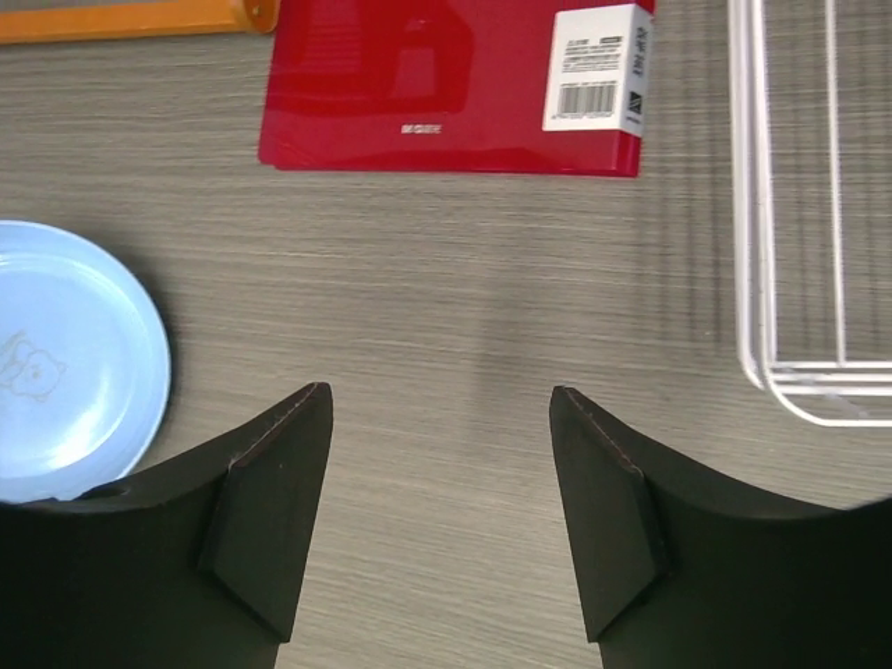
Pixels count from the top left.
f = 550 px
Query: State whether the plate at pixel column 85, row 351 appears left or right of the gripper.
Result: left
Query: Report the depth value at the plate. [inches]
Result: 14.8 inches
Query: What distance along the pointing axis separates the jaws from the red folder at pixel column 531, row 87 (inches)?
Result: 9.0 inches
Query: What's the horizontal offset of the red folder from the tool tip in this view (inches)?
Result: 2.0 inches right
